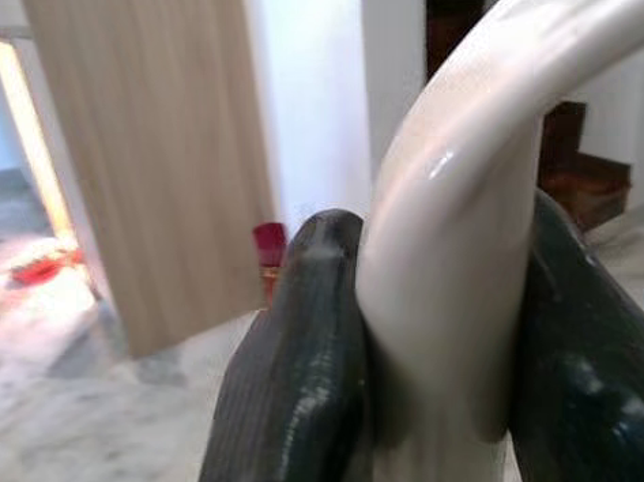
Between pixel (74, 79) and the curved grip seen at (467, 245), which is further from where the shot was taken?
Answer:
pixel (74, 79)
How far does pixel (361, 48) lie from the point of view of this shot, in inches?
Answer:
37.7in
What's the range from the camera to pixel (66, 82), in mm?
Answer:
1122mm
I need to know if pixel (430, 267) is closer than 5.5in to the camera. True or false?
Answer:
true
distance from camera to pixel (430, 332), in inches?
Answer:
2.4in
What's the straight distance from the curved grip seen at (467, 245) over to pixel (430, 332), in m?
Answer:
0.011m
